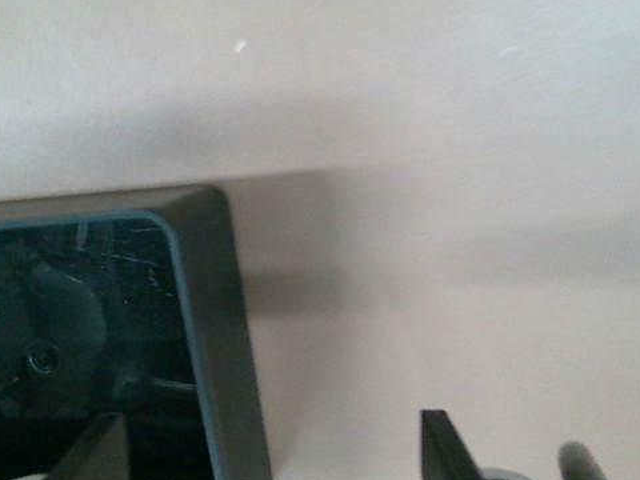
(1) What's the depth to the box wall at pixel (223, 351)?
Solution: 0.252 m
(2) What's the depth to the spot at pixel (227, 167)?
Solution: 0.298 m
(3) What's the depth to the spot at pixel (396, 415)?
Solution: 0.332 m
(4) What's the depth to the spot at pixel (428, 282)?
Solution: 0.303 m
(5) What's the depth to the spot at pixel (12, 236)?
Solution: 0.320 m
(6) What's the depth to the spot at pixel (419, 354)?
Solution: 0.317 m
